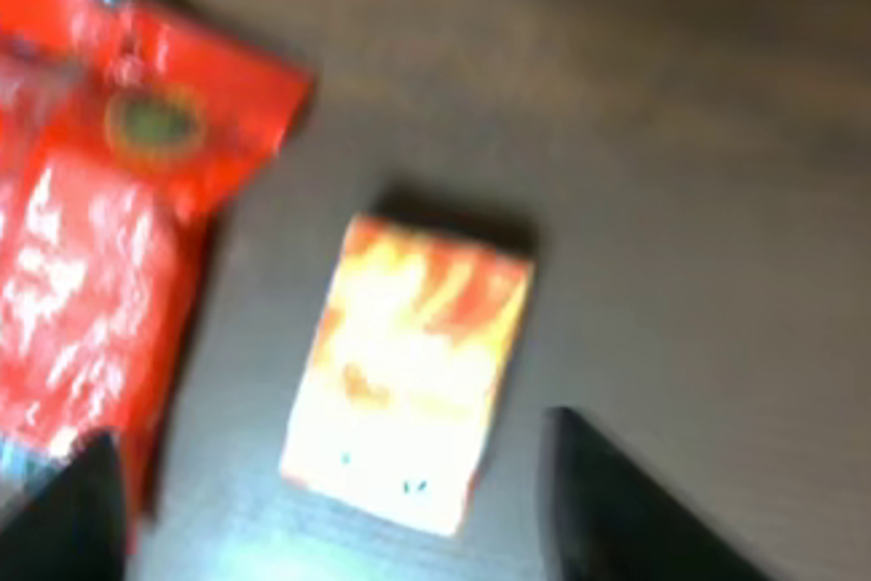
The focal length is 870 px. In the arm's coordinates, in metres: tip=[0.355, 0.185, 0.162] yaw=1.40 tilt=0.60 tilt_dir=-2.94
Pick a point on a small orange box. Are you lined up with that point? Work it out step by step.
Small orange box: pixel (427, 290)
Going straight down, the gripper lands at: (445, 371)
Offset right in the image: about -0.004 m
Offset up in the image: about 0.022 m
Image right, in the arm's axes = (cos(yaw), sin(yaw)) = (cos(1.40), sin(1.40)) = (0.170, 0.985)
Image up, in the arm's axes = (-sin(yaw), cos(yaw)) = (-0.985, 0.170)
Move = offset right * image right + offset up * image up = -0.004 * (0.170, 0.985) + 0.022 * (-0.985, 0.170) = (-0.022, 0.000) m
Goal = tip + move = (0.355, 0.185) + (-0.022, 0.000) = (0.333, 0.185) m
Length of the move = sqrt((-0.022)^2 + 0.000^2) = 0.022 m
Lined up (within 0.02 m)? 0.022 >= 0.02, so no
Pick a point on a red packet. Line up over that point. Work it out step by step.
Red packet: pixel (124, 113)
Going straight down, the gripper lands at: (445, 371)
Offset right in the image: about -0.092 m
Offset up in the image: about 0.072 m
Image right, in the arm's axes = (cos(yaw), sin(yaw)) = (cos(1.40), sin(1.40)) = (0.170, 0.985)
Image up, in the arm's axes = (-sin(yaw), cos(yaw)) = (-0.985, 0.170)
Move = offset right * image right + offset up * image up = -0.092 * (0.170, 0.985) + 0.072 * (-0.985, 0.170) = (-0.087, -0.078) m
Goal = tip + move = (0.355, 0.185) + (-0.087, -0.078) = (0.268, 0.107) m
Length of the move = sqrt((-0.087)^2 + (-0.078)^2) = 0.117 m
Lined up before the move (within 0.02 m)? 0.117 >= 0.02, so no
